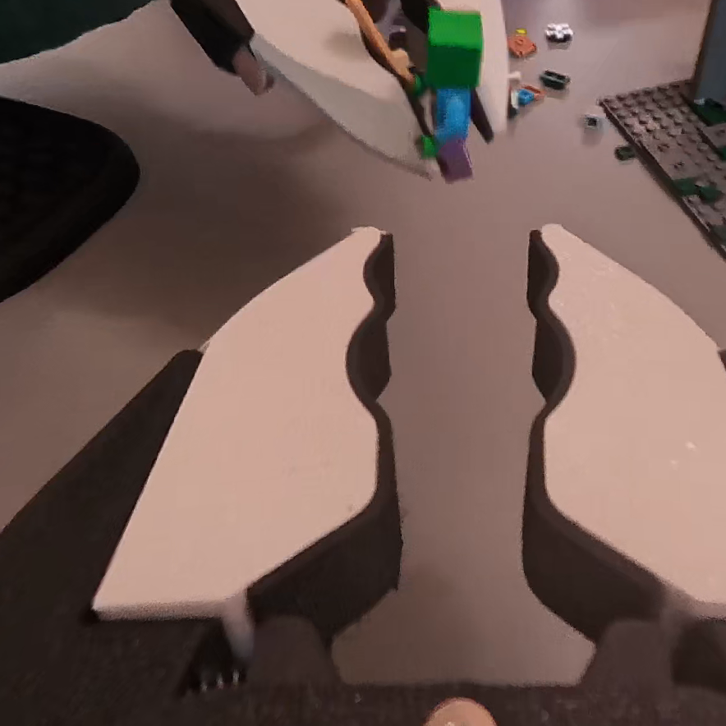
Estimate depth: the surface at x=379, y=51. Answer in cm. About 15.7 cm.
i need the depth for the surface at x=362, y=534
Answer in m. Its depth is about 0.074 m.
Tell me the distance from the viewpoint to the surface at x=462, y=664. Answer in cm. It's about 19.4 cm away.
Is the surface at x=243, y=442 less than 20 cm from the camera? yes
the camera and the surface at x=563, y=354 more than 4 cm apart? yes
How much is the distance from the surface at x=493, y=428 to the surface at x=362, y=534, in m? They're about 0.166 m apart.
